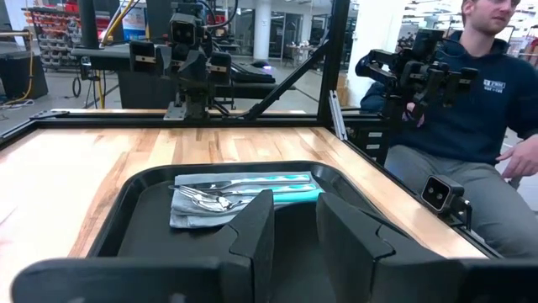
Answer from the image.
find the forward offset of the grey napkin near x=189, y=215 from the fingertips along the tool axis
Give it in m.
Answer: 0.213 meters
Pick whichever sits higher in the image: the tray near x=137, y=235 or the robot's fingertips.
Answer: The robot's fingertips
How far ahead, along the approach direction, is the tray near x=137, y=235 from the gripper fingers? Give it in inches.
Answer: 7.2 inches
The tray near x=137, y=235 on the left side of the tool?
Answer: Yep
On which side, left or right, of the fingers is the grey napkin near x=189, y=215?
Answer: Left
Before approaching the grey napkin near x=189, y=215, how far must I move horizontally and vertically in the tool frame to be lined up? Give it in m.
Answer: Left 0.119 meters, down 0.144 meters
